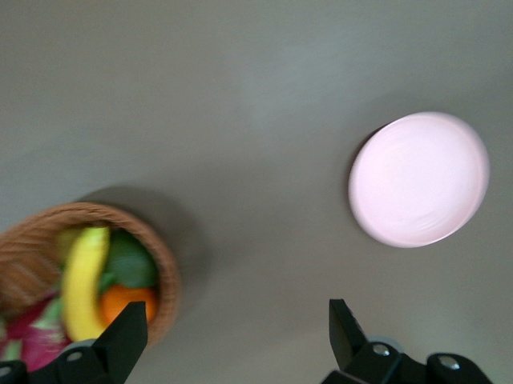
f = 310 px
Input: Would the centre of the photo get closer to the banana if the banana were nudged slightly rightward?
Output: yes
Input: Hit the banana from its left side, as seen in the image: would it move toward the picture's middle?
Output: yes
